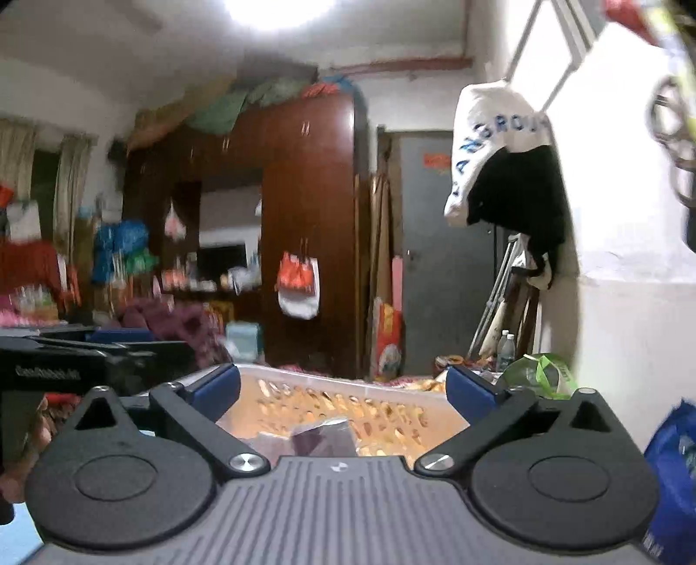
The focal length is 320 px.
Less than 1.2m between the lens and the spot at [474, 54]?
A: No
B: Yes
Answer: A
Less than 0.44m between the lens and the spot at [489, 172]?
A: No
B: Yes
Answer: A
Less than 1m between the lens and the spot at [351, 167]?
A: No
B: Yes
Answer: A
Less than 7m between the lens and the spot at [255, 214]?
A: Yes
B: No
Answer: A
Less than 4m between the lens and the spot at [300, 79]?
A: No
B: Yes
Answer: B
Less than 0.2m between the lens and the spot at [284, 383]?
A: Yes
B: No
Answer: B
